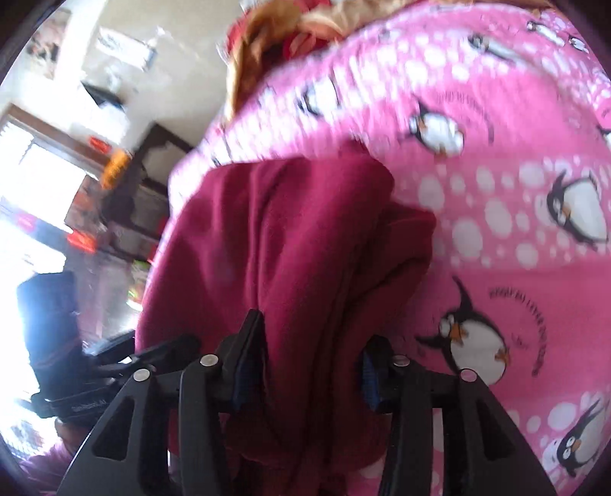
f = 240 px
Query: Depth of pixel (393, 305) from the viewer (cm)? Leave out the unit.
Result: 9.8
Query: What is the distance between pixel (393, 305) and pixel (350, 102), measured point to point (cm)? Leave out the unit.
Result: 18.3
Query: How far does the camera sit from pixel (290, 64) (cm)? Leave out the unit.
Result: 27.3
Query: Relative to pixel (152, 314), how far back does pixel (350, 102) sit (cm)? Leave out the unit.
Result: 3.5
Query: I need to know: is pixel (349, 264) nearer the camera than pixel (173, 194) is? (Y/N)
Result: Y
